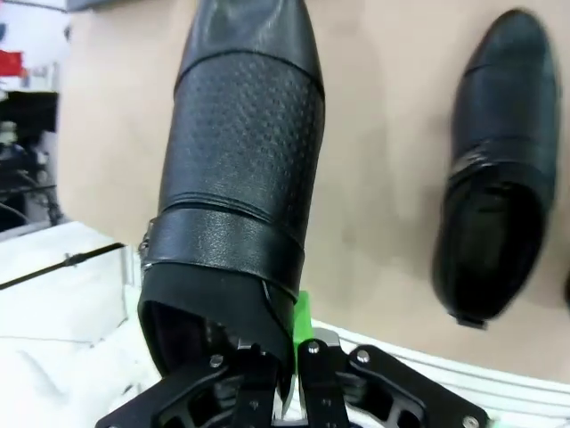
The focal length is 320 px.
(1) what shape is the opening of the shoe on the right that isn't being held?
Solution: It's roughly oval.
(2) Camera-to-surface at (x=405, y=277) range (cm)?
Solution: 30.1
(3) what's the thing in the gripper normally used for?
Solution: It's a shoe, so it's worn on the foot for walking and protection.
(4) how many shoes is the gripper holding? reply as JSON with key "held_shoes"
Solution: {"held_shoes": 1}
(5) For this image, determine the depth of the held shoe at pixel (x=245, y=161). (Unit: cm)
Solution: 10.7
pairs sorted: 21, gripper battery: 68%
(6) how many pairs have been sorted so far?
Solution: 21 pairs have been sorted so far.
